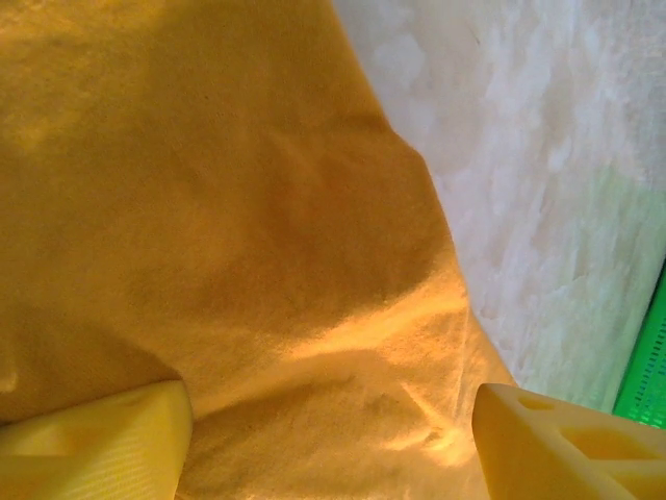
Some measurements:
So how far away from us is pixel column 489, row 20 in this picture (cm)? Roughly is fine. 14 centimeters
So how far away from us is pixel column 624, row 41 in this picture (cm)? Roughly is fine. 23 centimeters
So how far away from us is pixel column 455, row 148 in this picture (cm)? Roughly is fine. 15 centimeters
